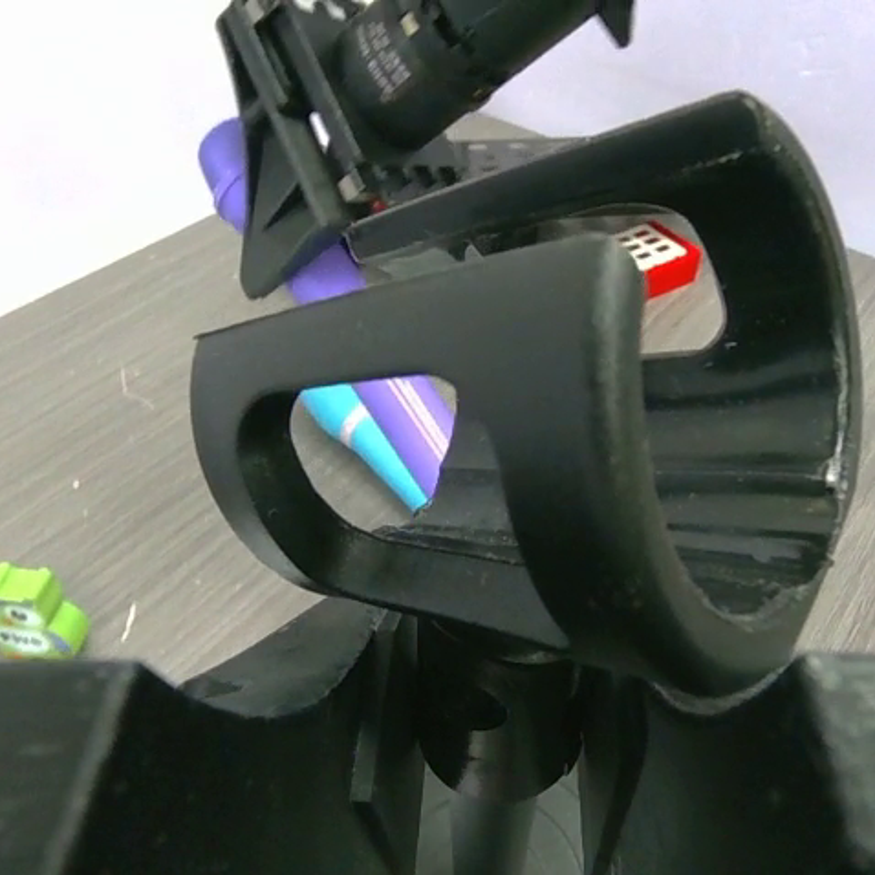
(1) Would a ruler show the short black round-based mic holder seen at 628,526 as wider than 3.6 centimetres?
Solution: Yes
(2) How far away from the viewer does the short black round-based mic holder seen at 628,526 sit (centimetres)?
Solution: 5.8 centimetres
